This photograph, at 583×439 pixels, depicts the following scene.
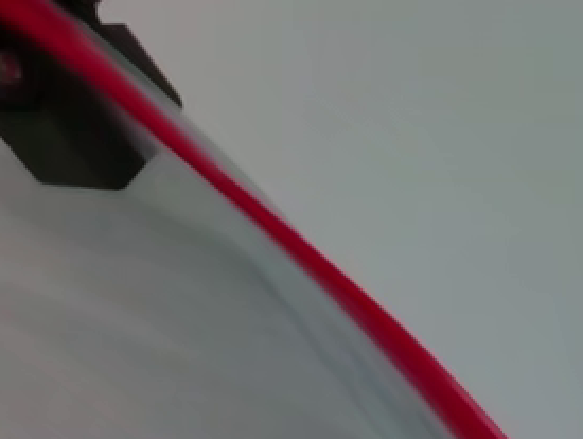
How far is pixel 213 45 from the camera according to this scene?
44.2 cm

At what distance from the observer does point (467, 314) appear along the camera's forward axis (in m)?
0.372

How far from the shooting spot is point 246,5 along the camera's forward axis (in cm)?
43.2

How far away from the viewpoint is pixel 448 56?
379mm

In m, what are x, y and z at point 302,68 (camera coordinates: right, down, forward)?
(0.003, -0.049, 0.416)

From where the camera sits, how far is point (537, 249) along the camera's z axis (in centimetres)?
35.9

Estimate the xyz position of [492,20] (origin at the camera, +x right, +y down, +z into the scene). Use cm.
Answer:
(5.9, -5.8, 37.0)

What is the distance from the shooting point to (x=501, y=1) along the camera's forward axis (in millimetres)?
368

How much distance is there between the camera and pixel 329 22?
40.9 centimetres

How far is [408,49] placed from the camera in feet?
1.274

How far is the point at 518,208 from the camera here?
1.190 feet
